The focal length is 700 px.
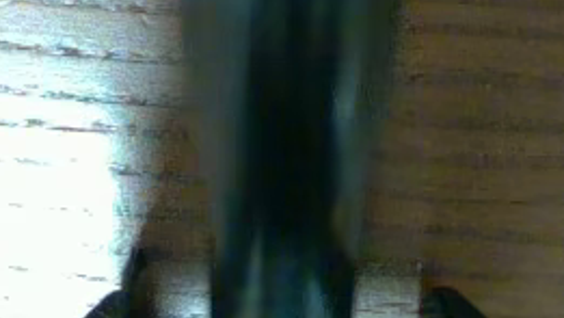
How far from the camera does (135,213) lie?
9.6cm

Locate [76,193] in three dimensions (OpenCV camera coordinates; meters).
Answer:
(-0.028, 0.004, 0.095)

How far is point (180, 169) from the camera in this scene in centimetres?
9.4

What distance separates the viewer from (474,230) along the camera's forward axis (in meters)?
0.095

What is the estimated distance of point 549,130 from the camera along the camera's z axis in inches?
3.57

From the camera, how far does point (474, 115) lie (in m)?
0.090

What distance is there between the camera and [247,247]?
8.5cm

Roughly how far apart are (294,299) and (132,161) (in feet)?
0.091

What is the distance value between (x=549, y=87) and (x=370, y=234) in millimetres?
30

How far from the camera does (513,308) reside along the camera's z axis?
0.325 feet

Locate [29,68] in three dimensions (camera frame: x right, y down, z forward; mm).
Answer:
(-33, -12, 90)

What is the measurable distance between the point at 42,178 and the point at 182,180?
19 millimetres

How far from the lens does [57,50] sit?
89 mm

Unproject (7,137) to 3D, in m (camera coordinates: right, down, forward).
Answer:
(-0.036, -0.003, 0.093)

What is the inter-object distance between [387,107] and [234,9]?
2.5 cm

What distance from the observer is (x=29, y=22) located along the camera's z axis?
8.8 centimetres

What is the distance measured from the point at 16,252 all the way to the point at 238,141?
0.127 feet
